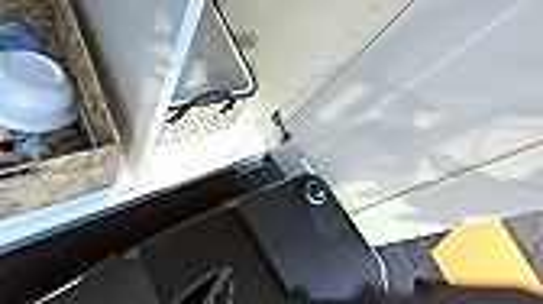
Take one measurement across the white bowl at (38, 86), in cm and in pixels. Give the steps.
True span ≈ 14.0 cm
Opposite edges: (38, 56), (38, 130)
Apparent span = 130 - 56 = 74 px
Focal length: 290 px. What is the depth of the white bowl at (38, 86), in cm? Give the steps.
Distance from the camera = focal length * true span / apparent span = 290 * 14.0 / 74 = 54.9 cm
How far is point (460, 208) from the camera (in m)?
0.552
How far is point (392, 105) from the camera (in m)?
0.562
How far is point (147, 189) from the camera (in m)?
0.692
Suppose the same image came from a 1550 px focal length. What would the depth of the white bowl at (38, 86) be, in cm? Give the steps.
Distance from the camera = focal length * true span / apparent span = 1550 * 14.0 / 74 = 293.2 cm
